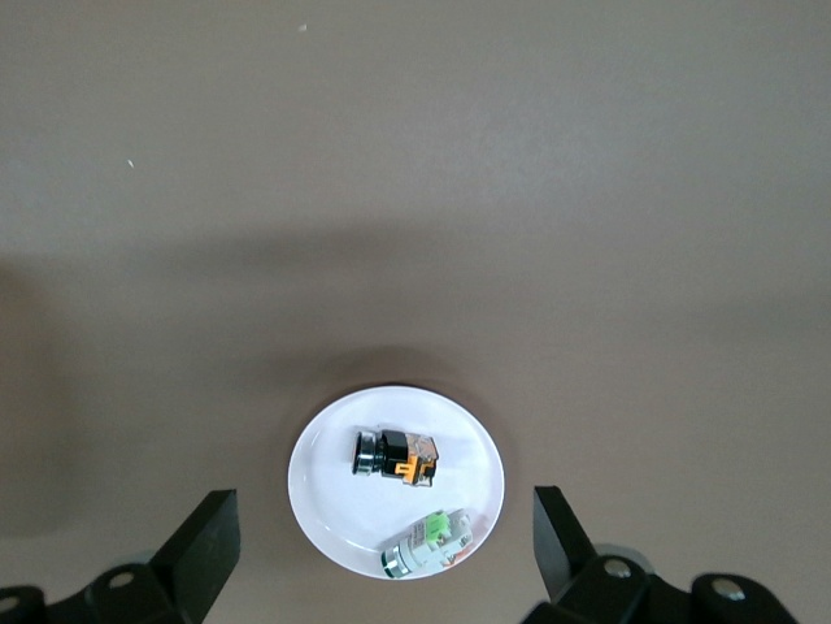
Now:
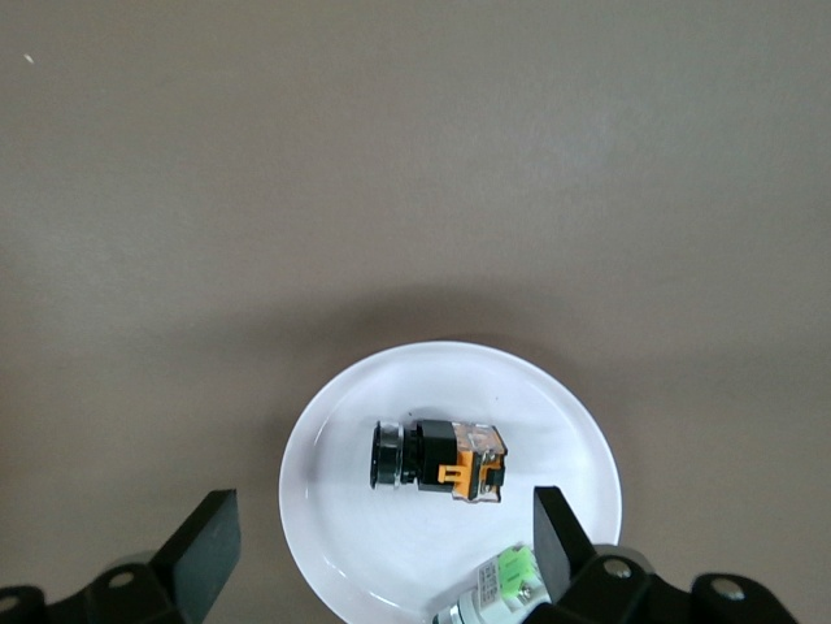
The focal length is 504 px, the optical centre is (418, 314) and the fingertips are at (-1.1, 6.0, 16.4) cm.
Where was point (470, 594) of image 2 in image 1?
[407, 540]
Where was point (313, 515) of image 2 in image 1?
[309, 488]
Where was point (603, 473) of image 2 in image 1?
[495, 471]
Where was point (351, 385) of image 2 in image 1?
[341, 406]
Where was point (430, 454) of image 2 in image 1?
[391, 456]
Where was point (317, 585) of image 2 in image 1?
[309, 533]
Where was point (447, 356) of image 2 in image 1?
[405, 393]
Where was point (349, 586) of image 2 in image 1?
[329, 534]
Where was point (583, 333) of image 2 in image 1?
[492, 385]
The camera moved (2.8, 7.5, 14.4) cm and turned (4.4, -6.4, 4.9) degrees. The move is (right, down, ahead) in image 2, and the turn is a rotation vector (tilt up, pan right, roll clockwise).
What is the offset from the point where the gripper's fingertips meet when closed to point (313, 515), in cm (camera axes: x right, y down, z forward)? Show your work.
In image 1: (309, 488)
Lens distortion: small
Corrected for the turn = (309, 488) rotated by (-4.4, 6.4, -4.9) degrees = (381, 536)
Disparity in x = 381 - 313 = 68 px
Pixels from centre = 381 - 418 = -37 px
Depth = (focal length * move right - pixels from centre * move ahead) / disparity = (504 * 2.8 - (-37) * 14.4) / 68 = (1411.2 - (-532.8)) / 68 = 1944 / 68 = 28.6 cm
Right of the camera = (x - centre x) * depth / focal length = (313 - 418) * 28.6 / 504 = -6.0 cm
Down from the camera = (y - centre y) * depth / focal length = (515 - 314) * 28.6 / 504 = 11.4 cm
From the fingertips = (right, down, depth) - fingertips = (-6.0, 11.4, 28.6) - (-1.1, 6.0, 16.4) = (-4.9, 5.4, 12.2) cm
Between the fingers? no
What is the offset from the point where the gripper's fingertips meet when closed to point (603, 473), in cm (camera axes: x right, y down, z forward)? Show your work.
In image 1: (495, 471)
Lens distortion: small
Corrected for the turn = (495, 471) rotated by (-4.4, 6.4, -4.9) degrees = (573, 509)
Disparity in y = 509 - 473 = 36 px
Pixels from centre = 509 - 314 = 195 px
Depth = (focal length * move down - pixels from centre * move ahead) / disparity = (504 * 7.5 - 195 * 14.4) / 36 = (3780 - 2808) / 36 = 972 / 36 = 27.0 cm
Right of the camera = (x - centre x) * depth / focal length = (603 - 418) * 27.0 / 504 = 9.9 cm
Down from the camera = (y - centre y) * depth / focal length = (473 - 314) * 27.0 / 504 = 8.5 cm
From the fingertips = (right, down, depth) - fingertips = (9.9, 8.5, 27.0) - (-1.1, 6.0, 16.4) = (11.0, 2.5, 10.6) cm
Between the fingers? no
